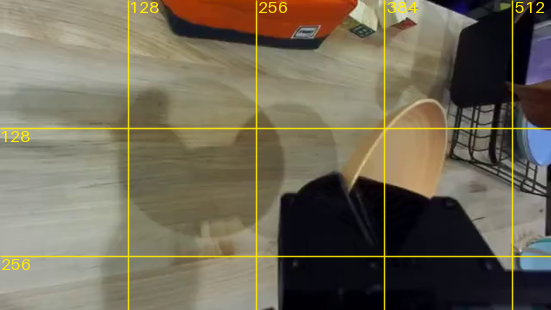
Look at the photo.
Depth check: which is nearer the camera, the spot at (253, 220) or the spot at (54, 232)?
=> the spot at (54, 232)
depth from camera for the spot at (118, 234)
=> 0.323m
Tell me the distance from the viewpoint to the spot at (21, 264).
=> 0.284m
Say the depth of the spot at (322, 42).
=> 0.431m
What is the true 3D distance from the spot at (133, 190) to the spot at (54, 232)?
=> 0.078m
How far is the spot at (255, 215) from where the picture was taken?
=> 0.402m
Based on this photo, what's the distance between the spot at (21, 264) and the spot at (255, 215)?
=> 0.238m
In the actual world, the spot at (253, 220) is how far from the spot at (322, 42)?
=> 0.257m
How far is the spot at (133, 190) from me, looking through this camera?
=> 0.330m
